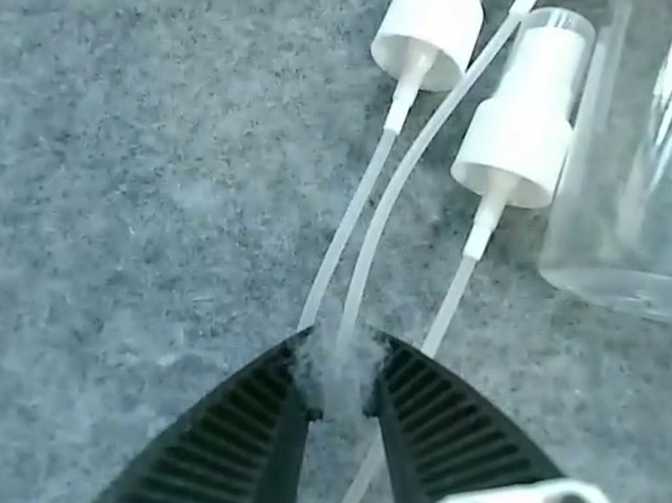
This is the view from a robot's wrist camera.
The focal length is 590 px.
depth at the spot at pixel (382, 206): 14.7 centimeters.
depth reading for the spot at pixel (356, 295): 14.4 centimeters.
depth diff the spot at pixel (195, 223) - the spot at pixel (602, 103): 3.1 centimeters.
the spot at pixel (178, 128) vs the spot at pixel (617, 413) farther: The spot at pixel (178, 128).
the spot at pixel (48, 39) depth: 17.2 centimeters.
